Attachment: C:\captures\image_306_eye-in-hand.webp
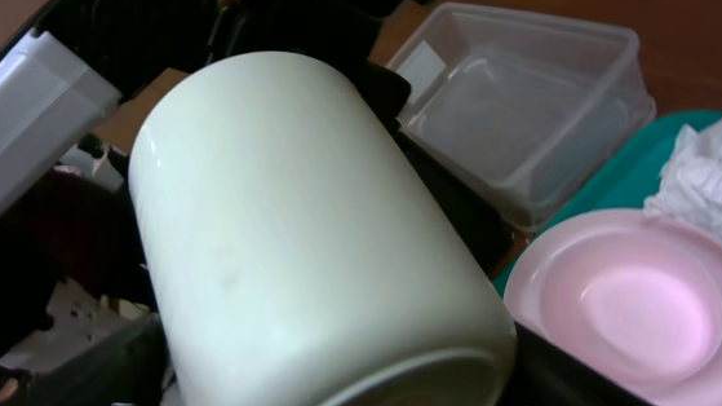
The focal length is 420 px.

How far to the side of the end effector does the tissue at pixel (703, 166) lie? right 31.4 centimeters
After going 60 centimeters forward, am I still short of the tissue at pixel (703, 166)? no
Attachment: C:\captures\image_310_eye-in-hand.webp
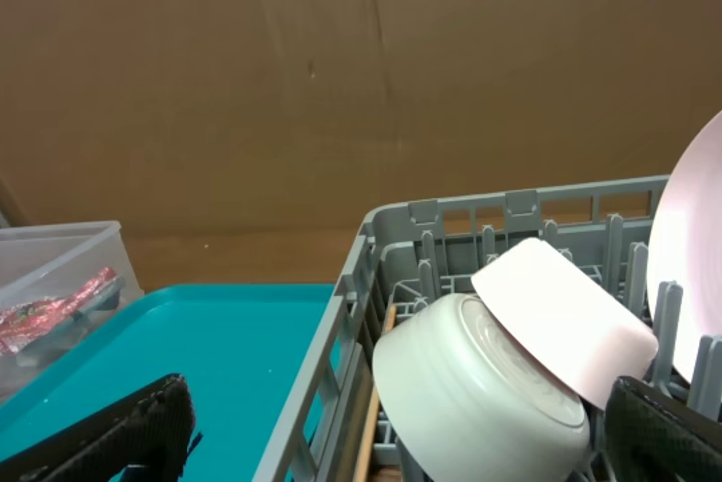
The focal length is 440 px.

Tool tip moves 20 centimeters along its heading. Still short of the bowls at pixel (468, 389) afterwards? no
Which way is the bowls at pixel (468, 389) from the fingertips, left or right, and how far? right 3.0 centimeters
